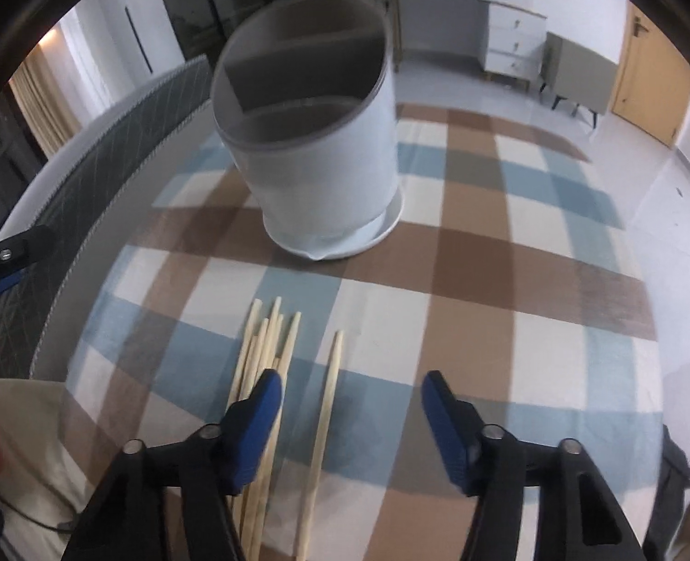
<question>How far is the lone chopstick from where the picture was taken (cm)? If something is missing from the image, reply "absent".</question>
<answer>around 15 centimetres</answer>
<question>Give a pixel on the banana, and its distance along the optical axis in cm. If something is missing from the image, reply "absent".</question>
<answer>absent</answer>
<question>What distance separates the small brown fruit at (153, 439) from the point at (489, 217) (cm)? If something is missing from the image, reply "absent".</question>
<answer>absent</answer>
